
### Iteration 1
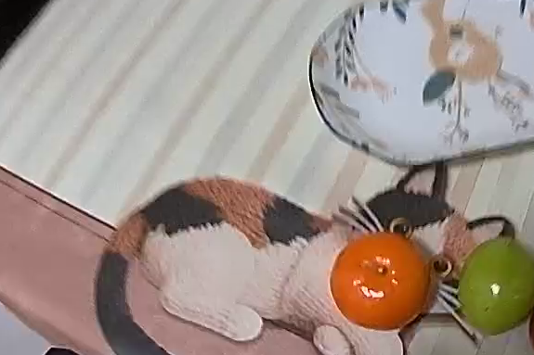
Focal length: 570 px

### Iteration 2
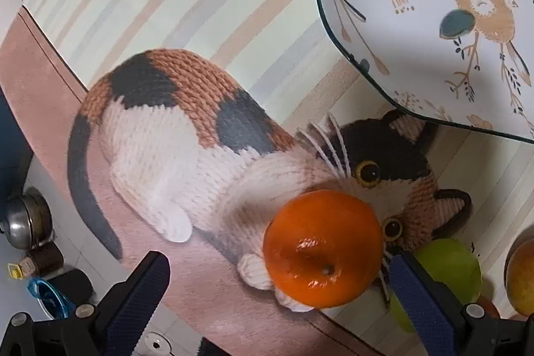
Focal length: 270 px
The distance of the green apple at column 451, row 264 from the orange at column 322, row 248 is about 74mm.

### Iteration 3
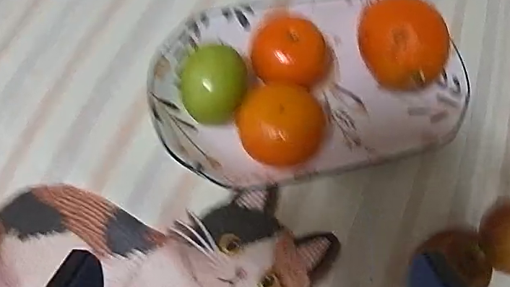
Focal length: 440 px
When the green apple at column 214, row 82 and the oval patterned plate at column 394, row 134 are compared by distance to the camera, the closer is the green apple.
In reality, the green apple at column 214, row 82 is 52mm wide.
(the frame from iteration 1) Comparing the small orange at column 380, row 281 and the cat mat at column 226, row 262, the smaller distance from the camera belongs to the small orange.
